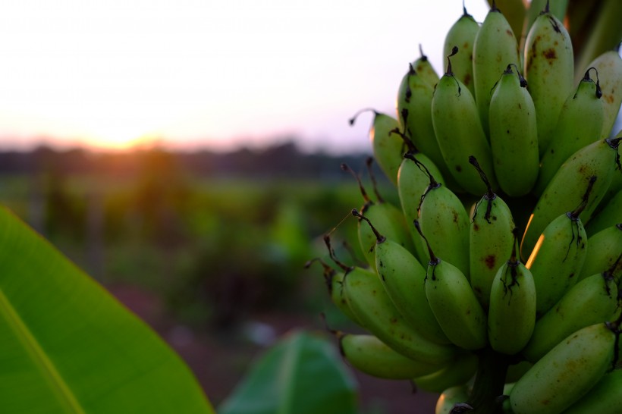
The image puts the green banana seen at (488, 239) at a depth of 26.1 inches.
A grasp on the green banana seen at (488, 239) requires a jaw opening of about 1.4 inches.
The distance separating the banana stem seen at (488, 382) and the green banana seen at (488, 239) is roughly 4.6 inches.
